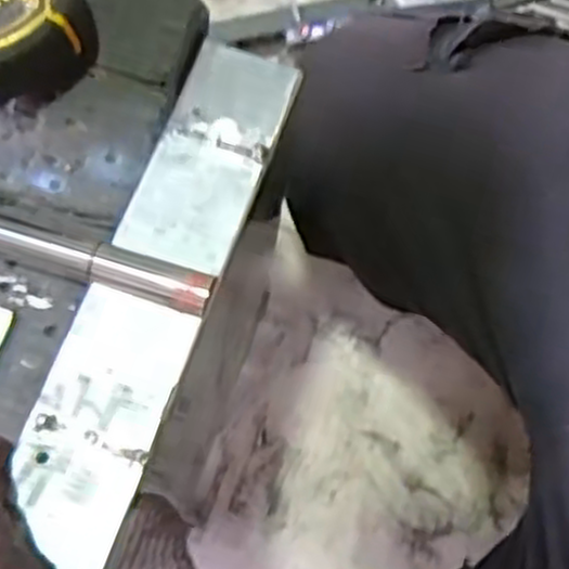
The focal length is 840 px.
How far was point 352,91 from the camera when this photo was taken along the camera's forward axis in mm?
509

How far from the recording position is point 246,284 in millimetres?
761

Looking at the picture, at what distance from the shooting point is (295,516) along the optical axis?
0.736 meters

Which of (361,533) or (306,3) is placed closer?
(361,533)

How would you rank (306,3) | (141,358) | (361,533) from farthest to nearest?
(306,3) > (361,533) > (141,358)

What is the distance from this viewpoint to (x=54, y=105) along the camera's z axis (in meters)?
0.394

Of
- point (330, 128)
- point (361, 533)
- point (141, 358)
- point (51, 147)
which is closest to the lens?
point (141, 358)

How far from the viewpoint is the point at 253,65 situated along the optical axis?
40.4 cm

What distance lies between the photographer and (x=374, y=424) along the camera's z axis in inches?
29.37

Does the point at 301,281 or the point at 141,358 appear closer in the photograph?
the point at 141,358

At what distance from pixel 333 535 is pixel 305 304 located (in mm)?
203

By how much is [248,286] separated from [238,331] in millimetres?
41

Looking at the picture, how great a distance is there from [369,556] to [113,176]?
464 millimetres

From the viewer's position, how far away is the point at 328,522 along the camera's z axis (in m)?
0.732

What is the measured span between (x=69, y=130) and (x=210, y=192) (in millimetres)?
73

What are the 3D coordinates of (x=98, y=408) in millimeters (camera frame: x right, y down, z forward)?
(-75, 49, 344)

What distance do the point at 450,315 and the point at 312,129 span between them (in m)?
0.144

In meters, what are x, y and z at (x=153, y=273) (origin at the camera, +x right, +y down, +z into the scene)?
(-0.056, -0.005, 0.362)

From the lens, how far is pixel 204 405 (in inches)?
29.64

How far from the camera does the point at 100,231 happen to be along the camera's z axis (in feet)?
1.257

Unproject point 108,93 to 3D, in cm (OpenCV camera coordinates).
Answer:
(-8.3, -9.0, 39.6)

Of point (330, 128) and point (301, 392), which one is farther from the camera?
point (301, 392)

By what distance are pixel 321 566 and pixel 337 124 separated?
15.56 inches
